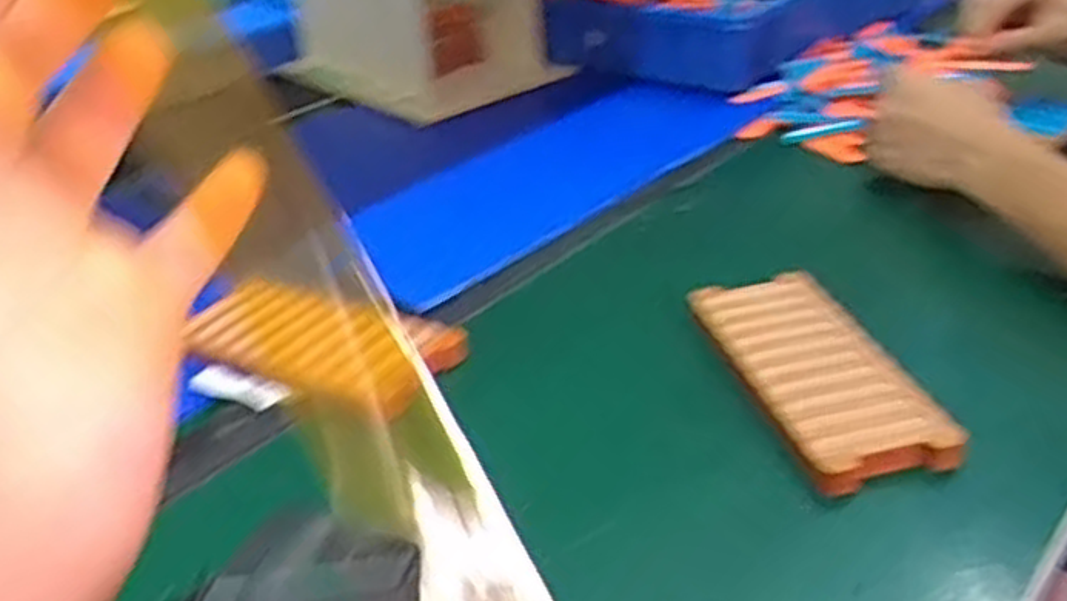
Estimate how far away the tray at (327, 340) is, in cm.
57.9
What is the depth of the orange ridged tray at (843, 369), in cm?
53.0
